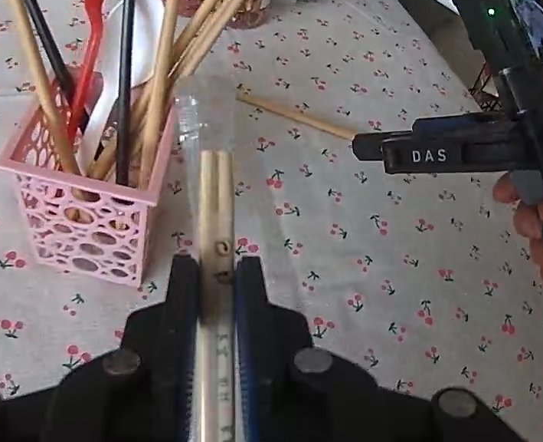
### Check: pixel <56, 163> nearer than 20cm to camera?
No

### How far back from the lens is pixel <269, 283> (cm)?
30.3cm

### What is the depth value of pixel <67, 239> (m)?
0.238m

